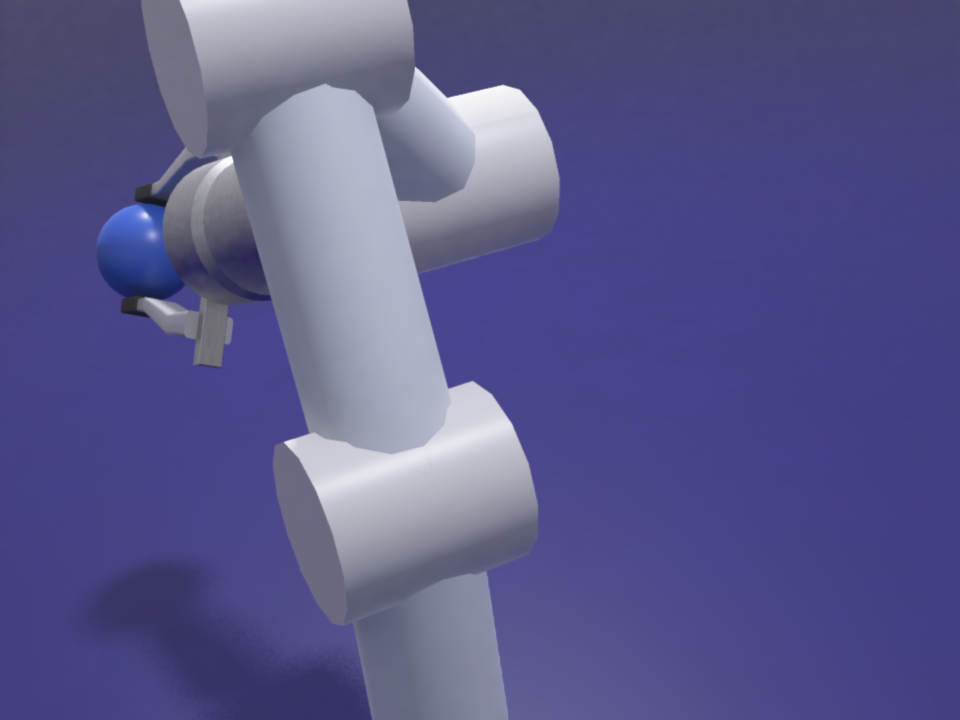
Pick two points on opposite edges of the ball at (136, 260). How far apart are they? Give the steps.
Real size ≈ 4.7 cm
Edges: (123, 209), (147, 297)
Size in pixels = √((147 − 123)² + (297 − 209)²) = 91 px
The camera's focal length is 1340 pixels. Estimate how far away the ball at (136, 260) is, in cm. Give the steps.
Depth = focal length × real size / size in pixels = 1340 × 4.7 / 91 = 69.2 cm
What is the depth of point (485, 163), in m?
0.47
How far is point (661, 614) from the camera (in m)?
0.62
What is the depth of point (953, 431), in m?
0.74
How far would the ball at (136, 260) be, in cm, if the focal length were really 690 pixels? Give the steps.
Depth = focal length × real size / size in pixels = 690 × 4.7 / 91 = 35.6 cm
